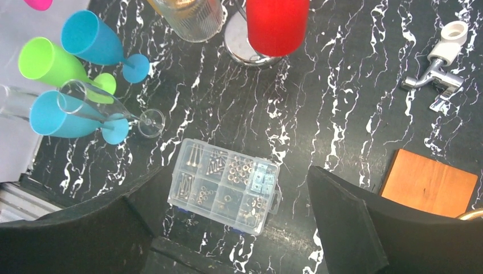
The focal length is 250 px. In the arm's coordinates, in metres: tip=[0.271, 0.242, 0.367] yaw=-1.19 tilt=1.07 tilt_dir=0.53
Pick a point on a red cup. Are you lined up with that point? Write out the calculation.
Red cup: at (277, 17)
Spot straight below the gripper: (285, 180)
Offset right in the image ≈ 0.017 m (as if seen from straight overhead; perspective puts the point's pixel left of the landing spot)
Offset up in the image ≈ 0.177 m
Image right, in the arm's axes = (cos(yaw), sin(yaw)) = (cos(-1.19), sin(-1.19)) = (0.372, -0.928)
Image up, in the arm's axes = (-sin(yaw), cos(yaw)) = (0.928, 0.372)
Move = offset right * image right + offset up * image up = 0.017 * (0.372, -0.928) + 0.177 * (0.928, 0.372) = (0.171, 0.050) m
Target = tip + move = (0.271, 0.242) + (0.171, 0.050) = (0.442, 0.292) m
Distance to move = sqrt(0.171^2 + 0.050^2) = 0.178 m
Lined up (within 0.02 m)? 0.178 >= 0.02, so no
